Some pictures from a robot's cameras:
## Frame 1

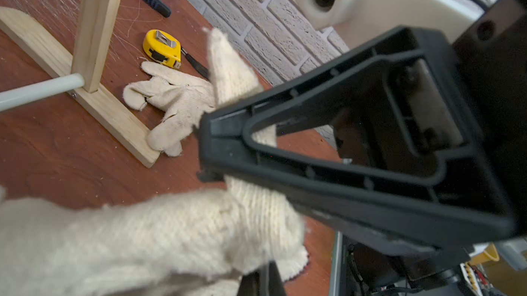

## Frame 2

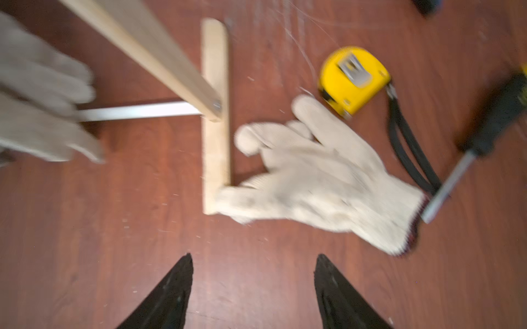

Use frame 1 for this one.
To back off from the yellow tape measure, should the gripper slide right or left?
Right
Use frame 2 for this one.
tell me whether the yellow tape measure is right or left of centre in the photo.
Right
